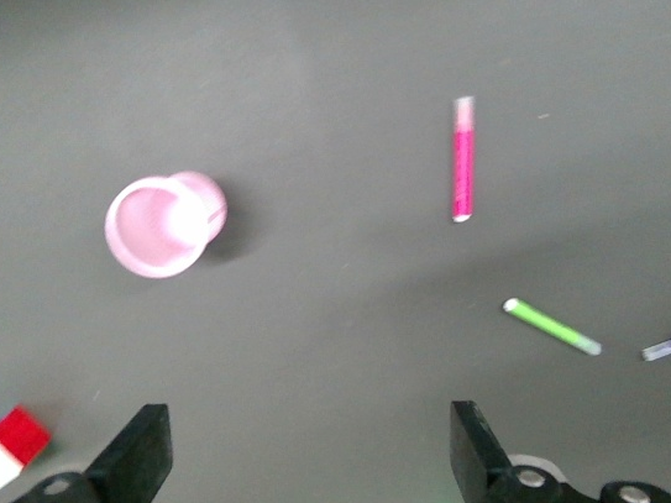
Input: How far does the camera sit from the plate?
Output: no plate in this image
Input: Point to the pink marker.
Output: 462,158
Input: Where in the image can you see the pink cup?
Output: 167,226
